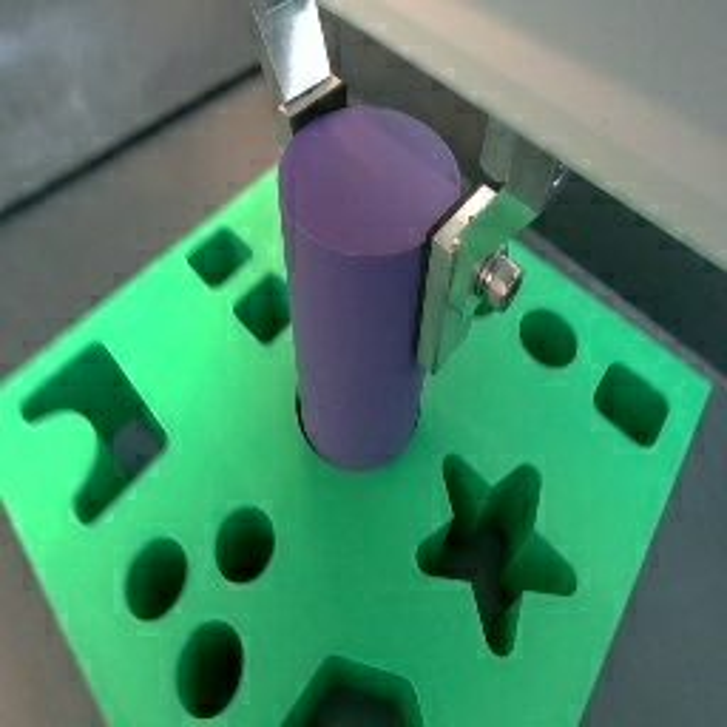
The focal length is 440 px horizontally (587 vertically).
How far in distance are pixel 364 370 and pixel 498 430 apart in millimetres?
78

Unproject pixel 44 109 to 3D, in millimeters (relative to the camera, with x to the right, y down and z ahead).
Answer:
(-229, -140, 323)

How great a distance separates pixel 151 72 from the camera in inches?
14.10

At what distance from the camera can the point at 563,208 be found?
0.28 metres

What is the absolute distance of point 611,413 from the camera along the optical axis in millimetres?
214

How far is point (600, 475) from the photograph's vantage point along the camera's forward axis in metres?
0.17

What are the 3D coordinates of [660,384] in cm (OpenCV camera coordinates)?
(13.4, 0.7, 19.3)

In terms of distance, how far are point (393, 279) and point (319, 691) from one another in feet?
0.37

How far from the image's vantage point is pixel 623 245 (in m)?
0.27

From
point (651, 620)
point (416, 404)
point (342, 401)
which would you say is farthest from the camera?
point (651, 620)

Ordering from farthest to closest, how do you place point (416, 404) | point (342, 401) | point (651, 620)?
point (651, 620) > point (416, 404) > point (342, 401)

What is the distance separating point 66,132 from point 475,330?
32.2 centimetres

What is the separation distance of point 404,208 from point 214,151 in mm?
286

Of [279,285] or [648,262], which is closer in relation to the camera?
[279,285]

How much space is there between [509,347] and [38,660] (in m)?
0.23

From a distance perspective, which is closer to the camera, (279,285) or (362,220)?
(362,220)

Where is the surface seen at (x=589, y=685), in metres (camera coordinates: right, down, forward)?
(0.074, 0.077, 0.139)

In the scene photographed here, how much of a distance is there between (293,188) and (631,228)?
0.23 metres

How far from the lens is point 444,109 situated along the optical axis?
0.33m

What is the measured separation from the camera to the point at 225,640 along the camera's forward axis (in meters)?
0.15

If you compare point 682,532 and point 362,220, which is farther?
point 682,532

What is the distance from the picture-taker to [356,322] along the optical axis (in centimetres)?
12.0

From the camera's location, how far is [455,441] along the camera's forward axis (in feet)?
0.59
